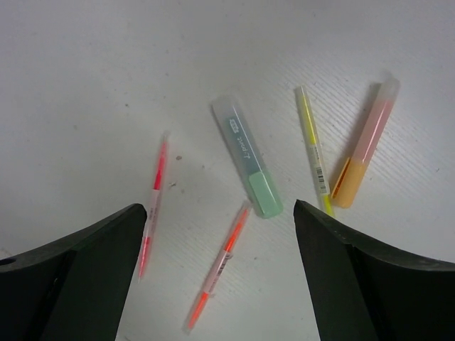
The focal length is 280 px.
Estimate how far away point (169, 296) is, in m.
0.287
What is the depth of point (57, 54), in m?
0.264
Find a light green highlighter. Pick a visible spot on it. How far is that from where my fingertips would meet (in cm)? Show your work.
Where the fingertips would meet: pixel (218, 208), depth ≈ 14.9 cm
Light green highlighter: pixel (257, 177), depth ≈ 25.9 cm
Ahead = object depth - fingertip depth = 25.9 - 14.9 = 11.0 cm
Right of the fingertips ≈ 3.1 cm
Down from the fingertips ≈ -1.4 cm
Straight-line distance = √(ahead² + right² + down²) = √(11.0² + 3.1² + (-1.4)²) = 11.5 cm
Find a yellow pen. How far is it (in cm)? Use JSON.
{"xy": [308, 126], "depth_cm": 25.7}
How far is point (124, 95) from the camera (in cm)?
26.5
